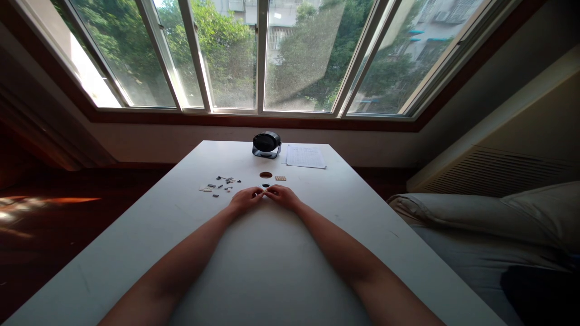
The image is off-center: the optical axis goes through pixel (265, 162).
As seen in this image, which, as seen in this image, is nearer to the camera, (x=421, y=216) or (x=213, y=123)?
(x=421, y=216)

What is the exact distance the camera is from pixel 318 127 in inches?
57.93

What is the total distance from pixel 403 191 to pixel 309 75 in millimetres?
2103

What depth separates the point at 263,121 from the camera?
54.46 inches

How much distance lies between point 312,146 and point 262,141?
40.5 centimetres

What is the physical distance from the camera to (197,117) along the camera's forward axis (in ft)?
4.525

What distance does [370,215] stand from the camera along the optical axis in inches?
18.87

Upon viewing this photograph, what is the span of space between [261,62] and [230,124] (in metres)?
0.714

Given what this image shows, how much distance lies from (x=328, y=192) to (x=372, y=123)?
1.386m

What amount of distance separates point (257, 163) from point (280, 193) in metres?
0.329

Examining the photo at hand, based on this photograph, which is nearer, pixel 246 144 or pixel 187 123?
pixel 246 144

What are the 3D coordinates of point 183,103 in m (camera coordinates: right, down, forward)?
(-0.749, -0.717, 1.298)

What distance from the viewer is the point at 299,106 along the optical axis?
49.11 inches

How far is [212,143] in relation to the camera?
3.294 feet

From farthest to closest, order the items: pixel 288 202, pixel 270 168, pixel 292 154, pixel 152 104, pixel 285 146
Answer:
1. pixel 152 104
2. pixel 285 146
3. pixel 292 154
4. pixel 270 168
5. pixel 288 202

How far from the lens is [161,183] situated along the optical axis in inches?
23.73

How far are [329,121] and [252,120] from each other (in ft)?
2.473

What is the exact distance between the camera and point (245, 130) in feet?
5.037

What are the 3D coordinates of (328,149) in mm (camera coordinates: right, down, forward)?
(428, -113, 948)

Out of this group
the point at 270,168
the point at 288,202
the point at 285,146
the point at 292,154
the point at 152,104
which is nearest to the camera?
the point at 288,202

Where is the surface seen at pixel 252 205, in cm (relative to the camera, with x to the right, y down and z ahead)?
(-3.9, 18.6, 46.2)

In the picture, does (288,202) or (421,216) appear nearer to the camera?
(288,202)

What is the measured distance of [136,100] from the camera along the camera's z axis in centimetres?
128.3
